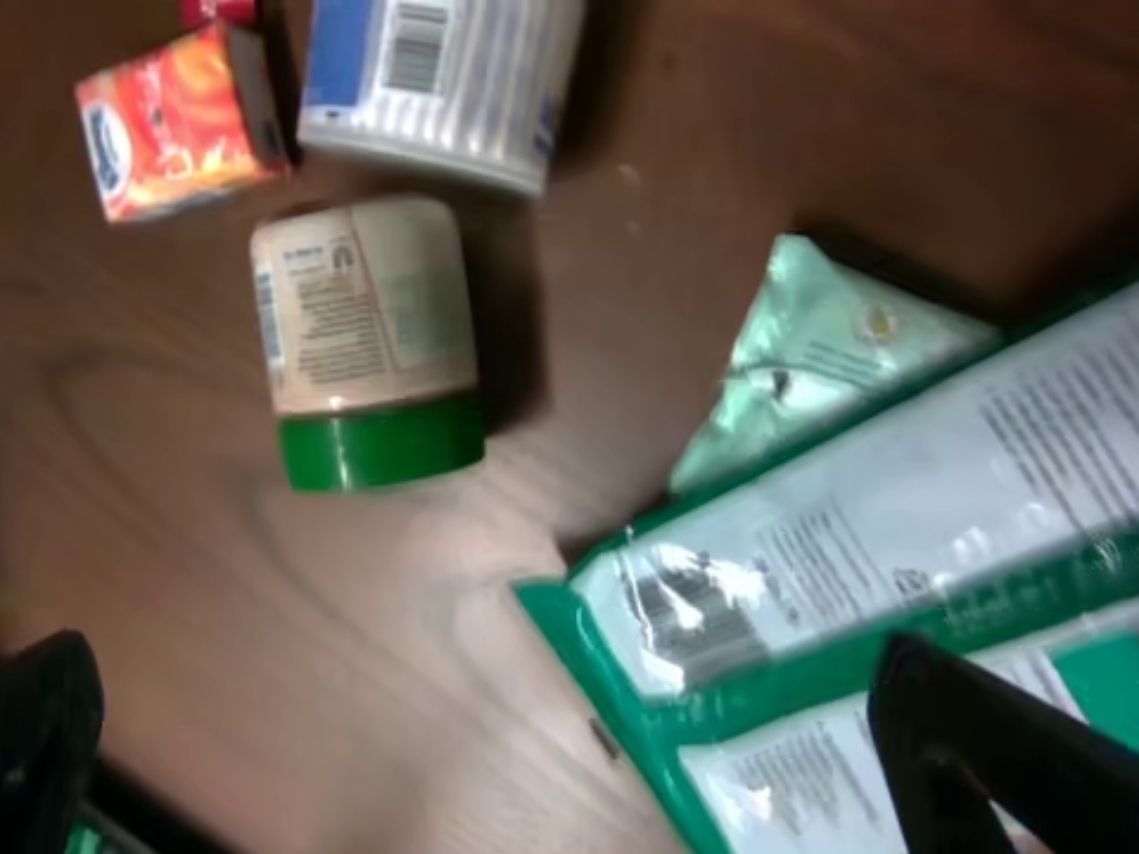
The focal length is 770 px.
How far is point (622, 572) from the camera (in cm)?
23.8
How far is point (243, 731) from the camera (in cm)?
33.7
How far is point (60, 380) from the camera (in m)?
0.348
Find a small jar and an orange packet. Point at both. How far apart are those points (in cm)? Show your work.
Small jar: at (364, 300), depth ≈ 21.8 cm
Orange packet: at (179, 107), depth ≈ 26.9 cm
Offset across the image ≈ 10.5 cm
Depth offset = 26.9 - 21.8 = 5.1 cm
Total distance = √(offset across the image² + depth offset²) = √(10.5² + 5.1²) = 11.7 cm
